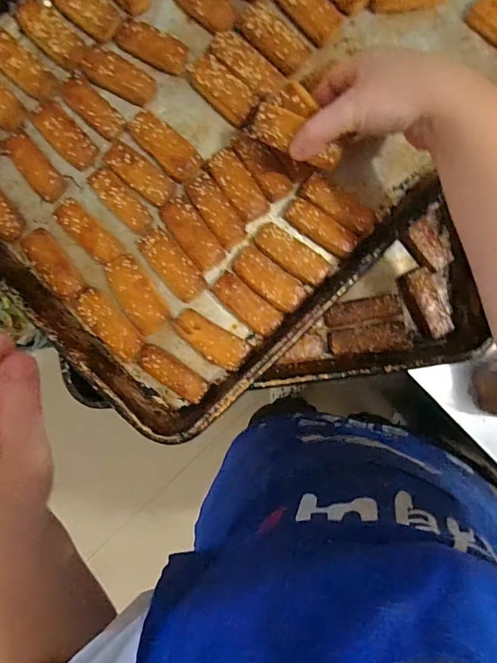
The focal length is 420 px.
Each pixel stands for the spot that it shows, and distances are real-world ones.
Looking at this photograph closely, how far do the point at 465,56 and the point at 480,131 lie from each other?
20.0 centimetres

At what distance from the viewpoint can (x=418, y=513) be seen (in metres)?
0.37

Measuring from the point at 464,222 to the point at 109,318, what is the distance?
28.7 cm

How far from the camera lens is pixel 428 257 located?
41.4 cm

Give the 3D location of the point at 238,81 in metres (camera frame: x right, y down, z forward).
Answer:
(-0.009, -0.224, 0.380)

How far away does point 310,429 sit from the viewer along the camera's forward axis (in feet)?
2.02

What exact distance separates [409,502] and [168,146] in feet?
1.26

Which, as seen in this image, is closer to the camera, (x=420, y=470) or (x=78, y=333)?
(x=78, y=333)

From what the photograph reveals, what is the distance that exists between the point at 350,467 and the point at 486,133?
0.31 metres

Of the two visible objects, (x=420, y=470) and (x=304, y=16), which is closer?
(x=304, y=16)

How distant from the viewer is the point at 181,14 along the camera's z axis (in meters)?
0.40

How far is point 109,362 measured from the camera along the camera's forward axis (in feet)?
1.24

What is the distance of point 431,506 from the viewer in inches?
15.04

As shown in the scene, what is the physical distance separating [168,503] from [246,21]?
1.25 metres

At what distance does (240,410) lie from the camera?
1.34 m

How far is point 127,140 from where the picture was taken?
1.274ft

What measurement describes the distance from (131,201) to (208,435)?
3.496 feet

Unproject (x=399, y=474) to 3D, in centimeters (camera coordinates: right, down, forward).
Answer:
(14.8, 14.0, 41.5)

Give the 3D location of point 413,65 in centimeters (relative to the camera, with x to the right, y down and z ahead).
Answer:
(10.4, -16.8, 26.7)

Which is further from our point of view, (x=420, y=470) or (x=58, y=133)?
(x=420, y=470)

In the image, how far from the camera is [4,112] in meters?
0.39
